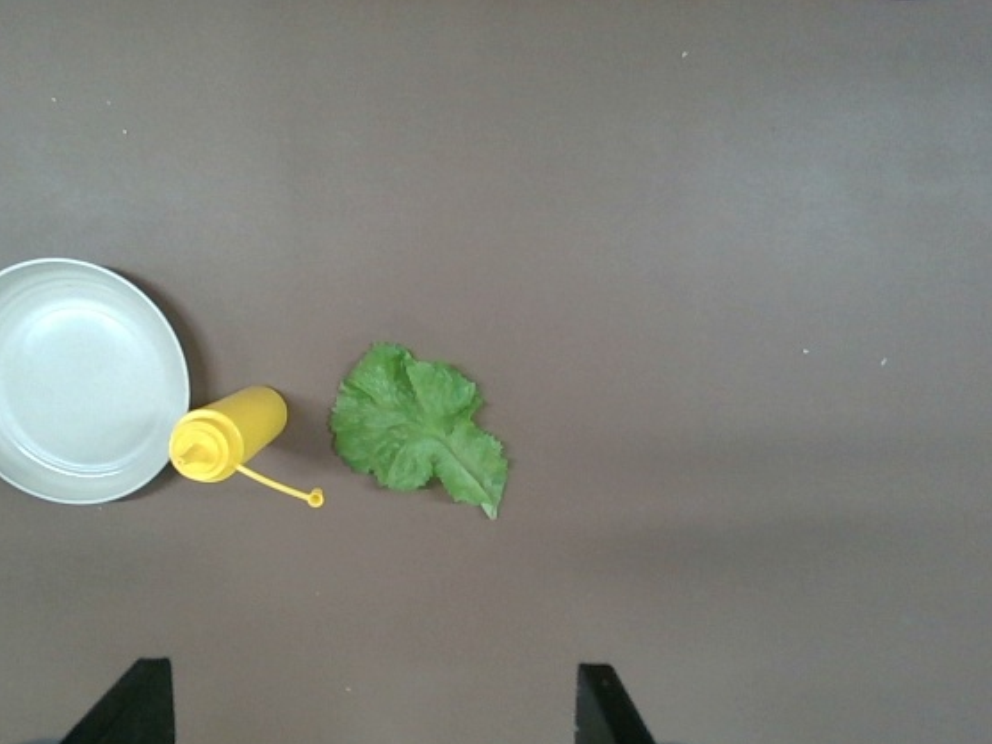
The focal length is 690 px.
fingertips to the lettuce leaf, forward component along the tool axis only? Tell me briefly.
40.4 centimeters more.
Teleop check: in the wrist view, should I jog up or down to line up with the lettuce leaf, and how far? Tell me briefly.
Moving 1.2 centimeters up aligns it.
